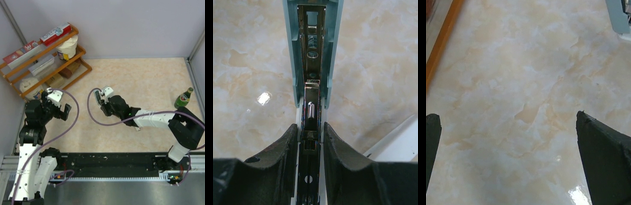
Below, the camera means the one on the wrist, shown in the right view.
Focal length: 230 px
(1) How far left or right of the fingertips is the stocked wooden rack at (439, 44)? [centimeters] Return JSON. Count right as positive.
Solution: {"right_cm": -12.2}
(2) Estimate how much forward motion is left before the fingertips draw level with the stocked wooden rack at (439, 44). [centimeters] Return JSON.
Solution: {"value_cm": 24.8}
